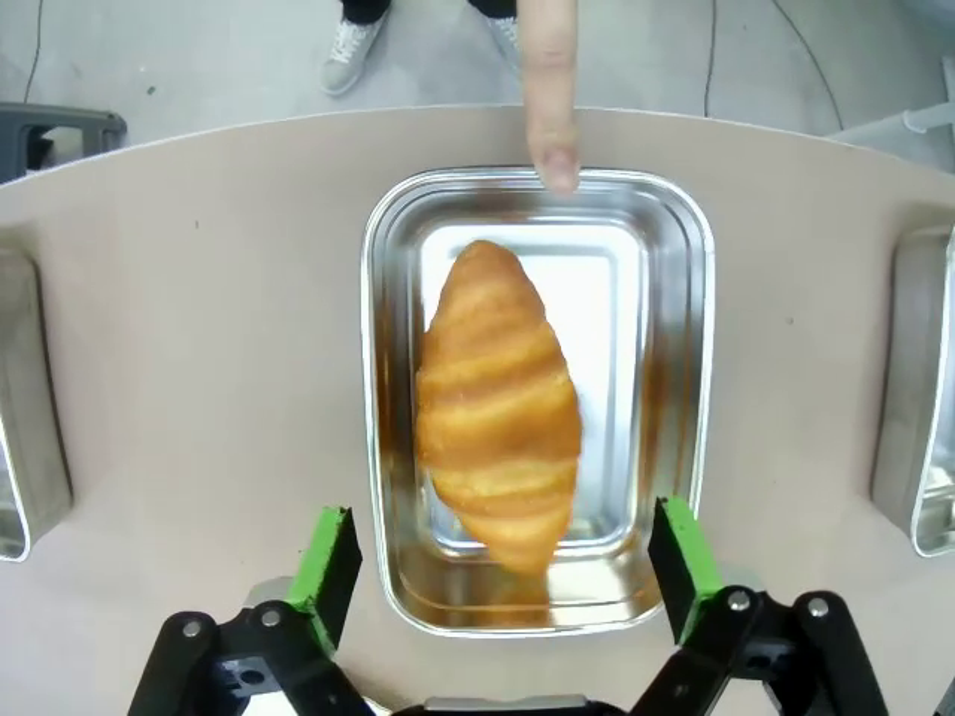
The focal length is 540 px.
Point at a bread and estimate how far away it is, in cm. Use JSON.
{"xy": [499, 409], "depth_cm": 19.8}
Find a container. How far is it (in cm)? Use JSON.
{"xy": [678, 373], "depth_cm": 21.1}
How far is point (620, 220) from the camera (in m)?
0.23
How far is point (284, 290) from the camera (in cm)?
24.1
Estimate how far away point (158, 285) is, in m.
0.24
